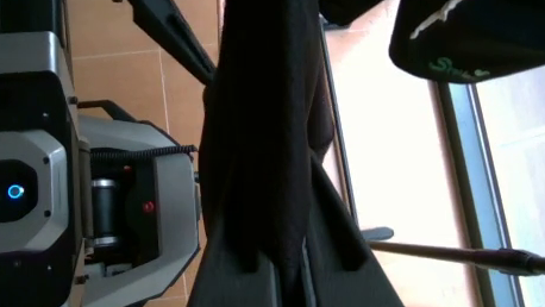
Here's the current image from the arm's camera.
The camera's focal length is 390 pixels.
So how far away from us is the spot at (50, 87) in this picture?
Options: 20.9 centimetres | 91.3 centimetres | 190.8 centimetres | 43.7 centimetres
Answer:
43.7 centimetres
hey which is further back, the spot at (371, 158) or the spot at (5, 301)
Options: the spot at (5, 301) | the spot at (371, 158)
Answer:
the spot at (371, 158)
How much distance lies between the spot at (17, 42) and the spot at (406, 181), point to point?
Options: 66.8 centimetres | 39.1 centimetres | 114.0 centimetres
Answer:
114.0 centimetres
